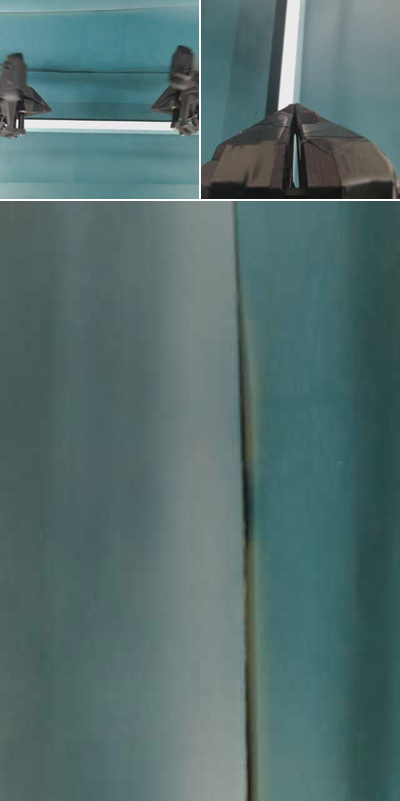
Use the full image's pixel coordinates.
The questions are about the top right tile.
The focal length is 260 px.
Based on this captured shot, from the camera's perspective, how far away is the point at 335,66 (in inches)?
13.99

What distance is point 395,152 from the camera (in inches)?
13.29

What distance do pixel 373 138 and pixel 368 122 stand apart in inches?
0.87

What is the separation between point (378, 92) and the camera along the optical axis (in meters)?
0.35

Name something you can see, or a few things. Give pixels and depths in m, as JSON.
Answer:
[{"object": "board", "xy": [290, 50], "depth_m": 0.352}]

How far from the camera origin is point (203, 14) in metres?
0.35

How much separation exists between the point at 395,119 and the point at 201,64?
0.26 meters

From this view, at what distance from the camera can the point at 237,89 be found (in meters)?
0.33

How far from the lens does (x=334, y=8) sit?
379 millimetres

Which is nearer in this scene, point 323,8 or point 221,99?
point 221,99

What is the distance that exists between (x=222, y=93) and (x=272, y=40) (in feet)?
0.32

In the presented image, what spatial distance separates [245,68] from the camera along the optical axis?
13.35 inches

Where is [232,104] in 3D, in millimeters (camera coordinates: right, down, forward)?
(-85, 6, 327)

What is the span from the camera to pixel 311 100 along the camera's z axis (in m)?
0.34

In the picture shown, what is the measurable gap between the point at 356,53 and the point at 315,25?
70mm

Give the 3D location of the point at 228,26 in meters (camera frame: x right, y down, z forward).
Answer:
(-0.096, -0.098, 0.350)
